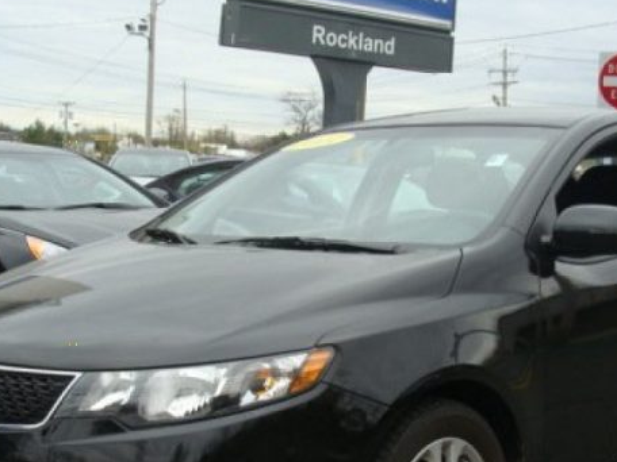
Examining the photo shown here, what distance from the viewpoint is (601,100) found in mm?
12383

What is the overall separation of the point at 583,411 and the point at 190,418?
1510mm

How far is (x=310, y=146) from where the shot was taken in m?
4.70

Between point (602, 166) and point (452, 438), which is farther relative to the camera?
point (602, 166)

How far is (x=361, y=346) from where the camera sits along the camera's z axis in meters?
3.06

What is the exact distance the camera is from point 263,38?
1477cm

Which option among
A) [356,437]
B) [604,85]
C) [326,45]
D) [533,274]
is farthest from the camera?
[326,45]

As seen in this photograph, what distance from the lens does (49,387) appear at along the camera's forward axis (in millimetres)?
2988

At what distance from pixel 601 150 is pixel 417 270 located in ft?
4.01

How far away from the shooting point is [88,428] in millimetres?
2894

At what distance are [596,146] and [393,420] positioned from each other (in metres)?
1.62

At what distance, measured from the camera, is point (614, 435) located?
12.9ft

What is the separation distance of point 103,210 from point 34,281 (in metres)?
3.65

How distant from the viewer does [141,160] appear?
62.2 ft

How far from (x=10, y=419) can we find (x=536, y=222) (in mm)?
1791

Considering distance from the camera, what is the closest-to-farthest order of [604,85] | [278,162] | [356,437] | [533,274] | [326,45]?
[356,437] < [533,274] < [278,162] < [604,85] < [326,45]

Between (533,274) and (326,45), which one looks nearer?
(533,274)

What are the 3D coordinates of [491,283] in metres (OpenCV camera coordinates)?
(0.57, 0.16, 3.52)

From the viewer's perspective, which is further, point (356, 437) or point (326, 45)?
point (326, 45)

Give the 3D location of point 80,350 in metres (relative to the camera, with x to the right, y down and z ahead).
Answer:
(-0.60, 0.32, 3.03)

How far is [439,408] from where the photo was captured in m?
3.21

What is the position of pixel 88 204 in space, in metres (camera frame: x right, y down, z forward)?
(-1.42, -0.17, 7.46)

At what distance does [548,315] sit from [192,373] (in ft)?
4.22
